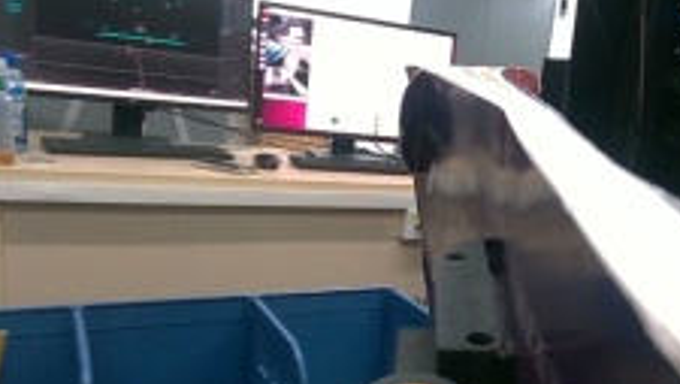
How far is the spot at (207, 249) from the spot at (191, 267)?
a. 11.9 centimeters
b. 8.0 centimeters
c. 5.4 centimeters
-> c
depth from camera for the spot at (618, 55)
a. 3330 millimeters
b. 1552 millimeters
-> b
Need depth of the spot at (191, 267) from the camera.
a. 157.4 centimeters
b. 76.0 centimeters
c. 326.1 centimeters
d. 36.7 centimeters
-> a
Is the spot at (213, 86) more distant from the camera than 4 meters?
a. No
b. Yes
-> a
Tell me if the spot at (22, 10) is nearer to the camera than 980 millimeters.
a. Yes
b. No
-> b
